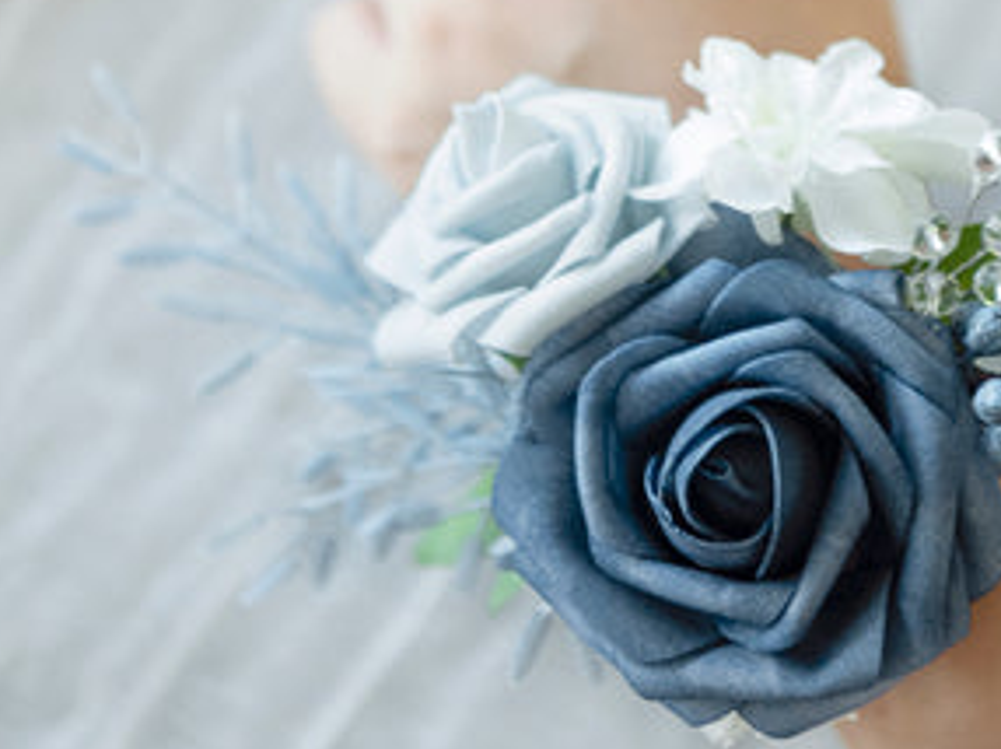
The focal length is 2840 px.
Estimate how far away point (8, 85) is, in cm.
55.6
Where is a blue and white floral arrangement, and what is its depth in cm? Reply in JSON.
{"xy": [691, 365], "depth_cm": 36.8}
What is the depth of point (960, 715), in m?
0.414
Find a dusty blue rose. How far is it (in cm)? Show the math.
Location: (754, 488)
Edge pixels: (523, 383), (985, 589)
Apparent span = √((985 - 523)² + (589 - 383)²) = 506 px
Physical span ≈ 6.6 cm
Depth = focal length · physical span / apparent span = 2840 · 6.6 / 506 = 37.0 cm
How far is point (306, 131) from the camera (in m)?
0.559
